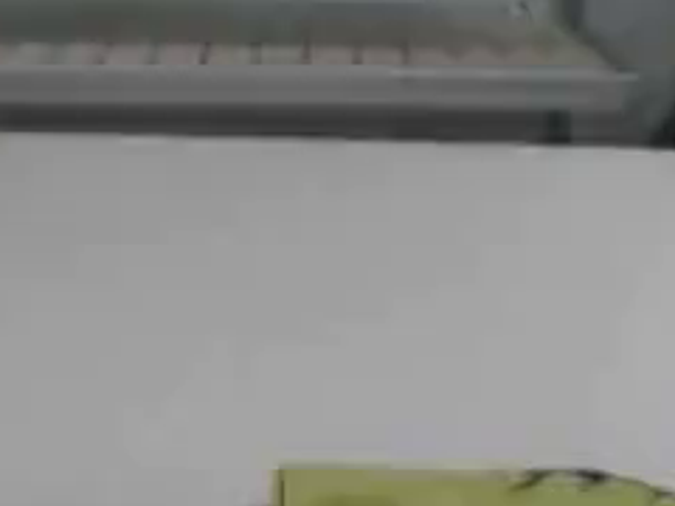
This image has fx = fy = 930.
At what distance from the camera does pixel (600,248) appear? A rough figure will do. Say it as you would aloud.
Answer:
forty-five centimetres
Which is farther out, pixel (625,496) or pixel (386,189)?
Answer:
pixel (386,189)
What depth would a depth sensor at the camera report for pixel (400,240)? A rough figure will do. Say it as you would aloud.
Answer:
forty-five centimetres
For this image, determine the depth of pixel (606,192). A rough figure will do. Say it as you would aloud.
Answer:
fifty-two centimetres
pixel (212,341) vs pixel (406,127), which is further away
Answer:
pixel (406,127)
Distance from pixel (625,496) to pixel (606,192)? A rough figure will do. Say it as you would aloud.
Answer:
thirty-one centimetres
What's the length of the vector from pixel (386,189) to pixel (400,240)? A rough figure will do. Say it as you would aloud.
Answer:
seven centimetres
